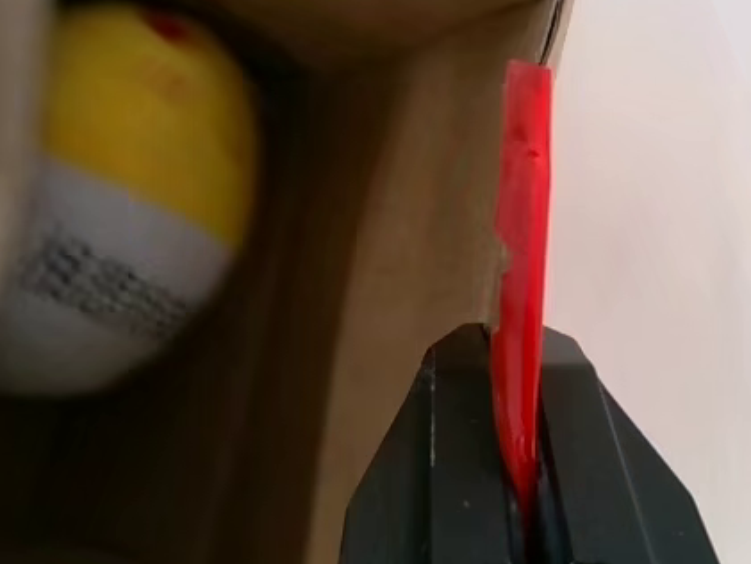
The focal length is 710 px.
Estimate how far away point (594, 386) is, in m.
0.07
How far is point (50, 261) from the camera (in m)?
0.12
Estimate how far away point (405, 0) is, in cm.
13.3
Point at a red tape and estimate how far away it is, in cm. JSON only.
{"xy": [525, 213], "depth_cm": 6.9}
